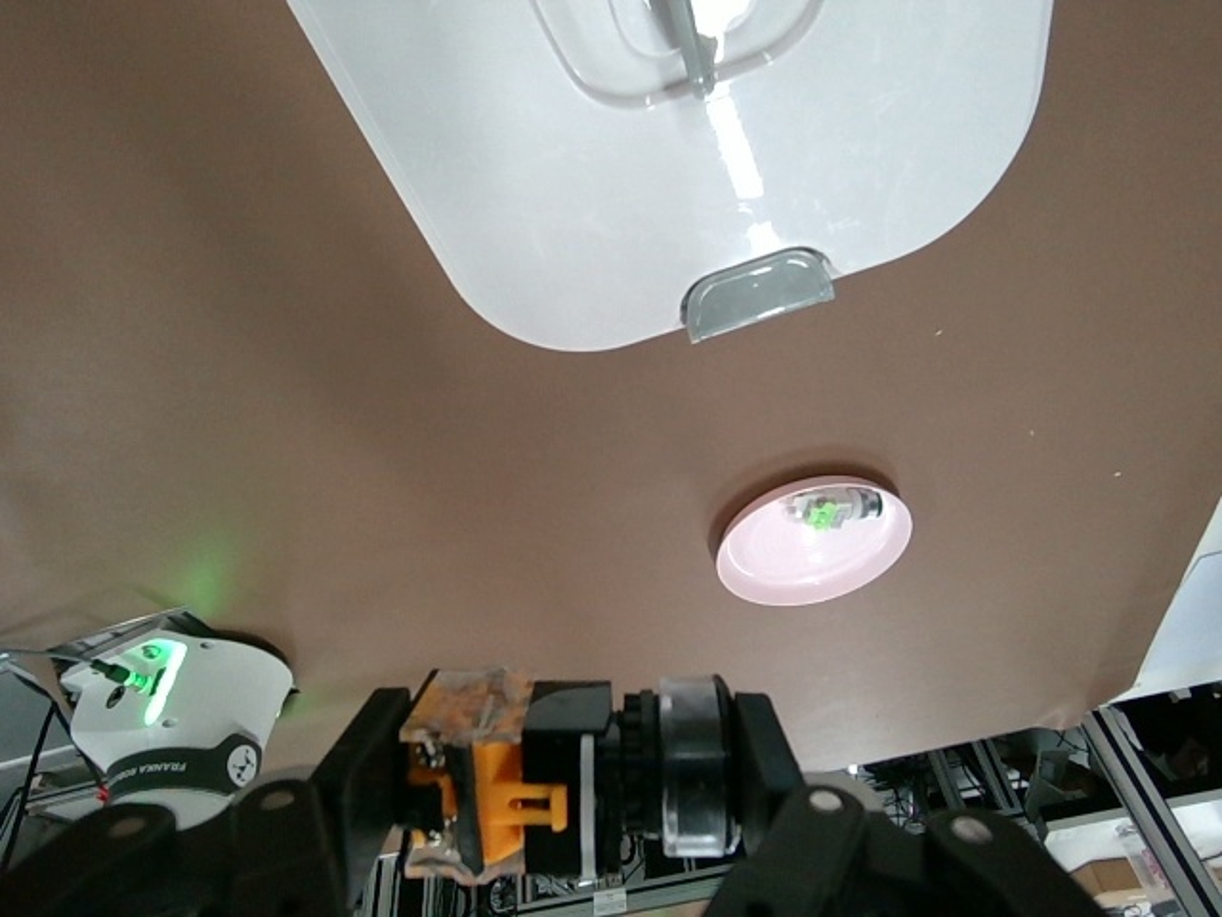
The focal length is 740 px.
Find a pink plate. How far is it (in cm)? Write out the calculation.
Pixel: (816, 539)
Opposite edges: (722, 541), (907, 541)
Size in the image = 907 - 722 = 185 px
Physical size ≈ 18.0 cm
Distance = focal length * physical size / size in the image = 740 * 18.0 / 185 = 72.0 cm
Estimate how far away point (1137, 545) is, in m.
0.781
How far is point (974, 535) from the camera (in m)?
0.738
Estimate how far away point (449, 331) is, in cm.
49.9
